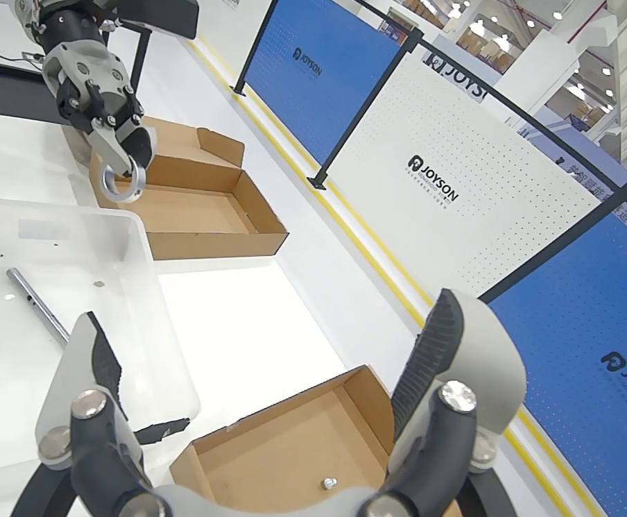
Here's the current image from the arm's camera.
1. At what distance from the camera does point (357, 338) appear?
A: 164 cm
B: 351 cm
A
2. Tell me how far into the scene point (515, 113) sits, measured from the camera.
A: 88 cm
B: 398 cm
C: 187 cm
C
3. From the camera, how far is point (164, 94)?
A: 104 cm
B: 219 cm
B
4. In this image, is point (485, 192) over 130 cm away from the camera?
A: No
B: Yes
B
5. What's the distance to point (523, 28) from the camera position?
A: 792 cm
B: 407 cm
B
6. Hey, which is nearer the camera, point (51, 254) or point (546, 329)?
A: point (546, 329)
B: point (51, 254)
B
